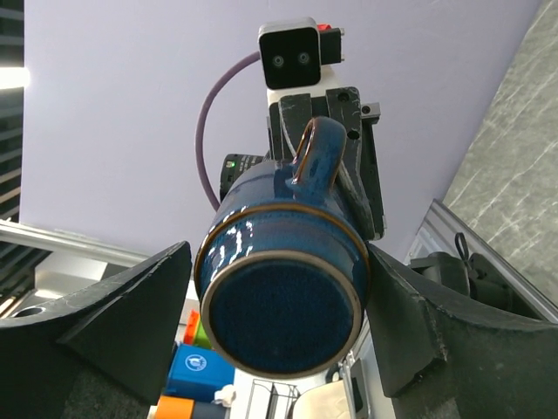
Pick the nearer of pixel (116, 108) and pixel (187, 276). Answer: pixel (187, 276)
how far pixel (207, 212) from pixel (263, 91)
Use centimetres. No need to be exact. Leave out the unit. Answer: 28
Compute the depth of pixel (263, 91) in camera coordinates. Use centimetres. No need to be exact. Leave out the unit. Answer: 65
How far does pixel (207, 212) lie from the point of view of this shot (centimetres)? No need to be exact. Leave out the unit. Answer: 74
Depth of pixel (282, 94) from the viewer (centimetres)? No need to be exact. Leave out the unit. Answer: 25
Which sits closer to the camera, pixel (489, 140) or pixel (399, 270), in this frame? Answer: pixel (399, 270)
